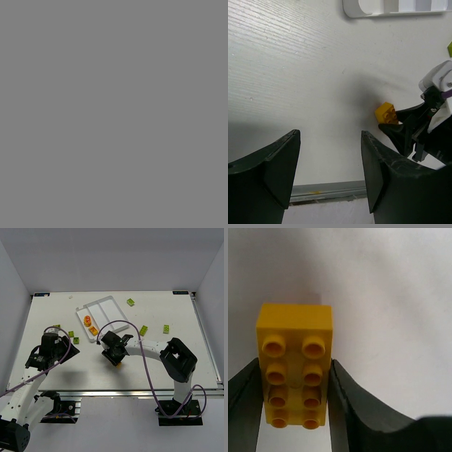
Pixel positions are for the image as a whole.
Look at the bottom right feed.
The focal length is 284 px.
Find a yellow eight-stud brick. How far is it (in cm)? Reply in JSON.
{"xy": [294, 330], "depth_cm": 11.4}
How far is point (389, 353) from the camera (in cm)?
15.6
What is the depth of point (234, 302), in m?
0.14
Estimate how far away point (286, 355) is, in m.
0.12
